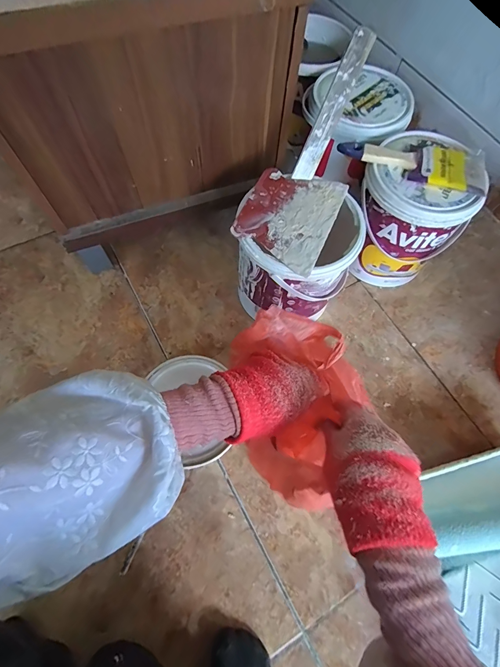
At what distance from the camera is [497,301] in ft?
2.136

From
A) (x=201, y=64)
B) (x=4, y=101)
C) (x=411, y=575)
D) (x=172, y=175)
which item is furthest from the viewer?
(x=172, y=175)

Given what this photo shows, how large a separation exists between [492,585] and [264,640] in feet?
1.039

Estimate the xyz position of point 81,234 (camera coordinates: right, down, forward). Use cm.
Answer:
(-28.0, -16.4, 53.7)

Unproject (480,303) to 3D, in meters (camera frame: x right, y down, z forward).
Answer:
(0.458, -0.060, 0.647)

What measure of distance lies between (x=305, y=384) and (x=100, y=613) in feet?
1.378

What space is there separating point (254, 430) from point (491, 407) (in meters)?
0.488

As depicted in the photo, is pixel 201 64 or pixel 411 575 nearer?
pixel 411 575

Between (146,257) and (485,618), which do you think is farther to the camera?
(146,257)

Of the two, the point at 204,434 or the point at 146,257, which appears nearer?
the point at 204,434

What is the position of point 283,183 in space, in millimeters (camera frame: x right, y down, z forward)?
(49, -222, 481)

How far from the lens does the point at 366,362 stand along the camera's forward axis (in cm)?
58.4

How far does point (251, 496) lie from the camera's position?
1.620 feet

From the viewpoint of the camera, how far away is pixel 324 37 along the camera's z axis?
0.706m

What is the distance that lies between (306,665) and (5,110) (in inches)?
30.30

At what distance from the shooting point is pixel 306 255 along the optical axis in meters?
0.432

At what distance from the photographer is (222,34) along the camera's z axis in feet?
1.235

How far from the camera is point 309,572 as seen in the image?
459 millimetres

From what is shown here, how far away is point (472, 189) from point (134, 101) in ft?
1.587

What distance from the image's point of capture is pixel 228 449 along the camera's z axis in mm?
509

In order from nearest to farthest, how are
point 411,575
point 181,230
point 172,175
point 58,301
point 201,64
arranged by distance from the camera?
1. point 411,575
2. point 201,64
3. point 172,175
4. point 58,301
5. point 181,230

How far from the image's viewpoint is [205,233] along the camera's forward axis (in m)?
0.667

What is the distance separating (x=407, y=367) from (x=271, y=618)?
1.432ft
